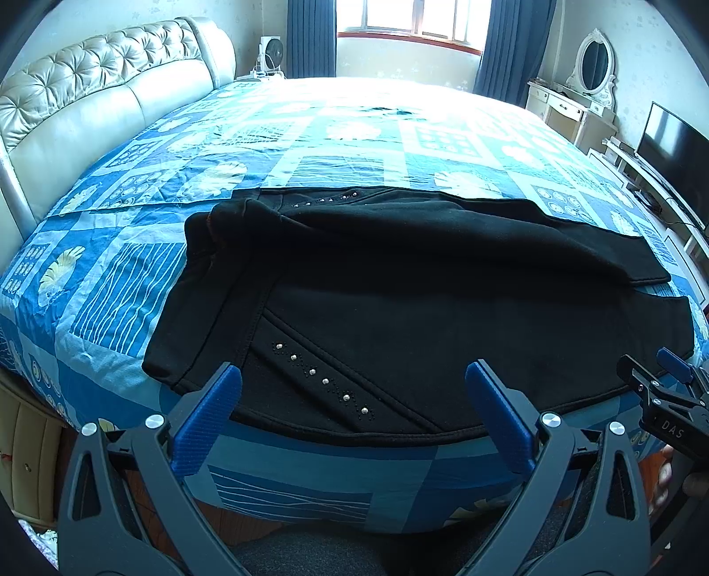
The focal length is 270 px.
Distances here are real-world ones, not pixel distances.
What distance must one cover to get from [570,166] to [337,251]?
0.826 m

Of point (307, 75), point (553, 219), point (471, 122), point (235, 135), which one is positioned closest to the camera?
point (553, 219)

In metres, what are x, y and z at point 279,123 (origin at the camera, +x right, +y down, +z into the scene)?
(-0.187, -0.412, 0.587)

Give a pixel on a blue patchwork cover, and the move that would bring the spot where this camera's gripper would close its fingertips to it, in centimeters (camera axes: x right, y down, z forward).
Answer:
[355,146], offset (0.4, -30.1, 34.4)

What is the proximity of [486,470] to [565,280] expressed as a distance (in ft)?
0.768

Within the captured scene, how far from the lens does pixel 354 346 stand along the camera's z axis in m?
0.200

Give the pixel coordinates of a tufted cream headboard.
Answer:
(80, 115)

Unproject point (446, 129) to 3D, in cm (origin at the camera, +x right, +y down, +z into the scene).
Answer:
(24.8, -41.7, 60.9)

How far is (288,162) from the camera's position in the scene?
0.426 metres

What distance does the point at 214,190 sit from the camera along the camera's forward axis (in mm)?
371

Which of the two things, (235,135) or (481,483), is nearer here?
(481,483)

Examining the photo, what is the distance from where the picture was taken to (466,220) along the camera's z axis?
264mm

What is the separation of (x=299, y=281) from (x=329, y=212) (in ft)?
0.231

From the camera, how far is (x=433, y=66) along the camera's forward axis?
214.7cm

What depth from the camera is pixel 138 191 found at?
15.42 inches

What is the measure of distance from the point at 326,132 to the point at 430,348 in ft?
1.718

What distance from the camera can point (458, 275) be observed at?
0.826 feet

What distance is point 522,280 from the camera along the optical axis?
9.99 inches

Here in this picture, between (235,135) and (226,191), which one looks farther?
(235,135)
